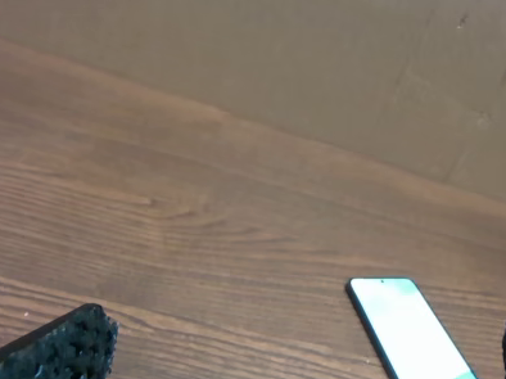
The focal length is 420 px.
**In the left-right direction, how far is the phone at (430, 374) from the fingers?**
9.1 cm right

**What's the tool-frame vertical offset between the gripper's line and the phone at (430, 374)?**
20.3 cm down

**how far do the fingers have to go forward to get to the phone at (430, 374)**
14.9 cm

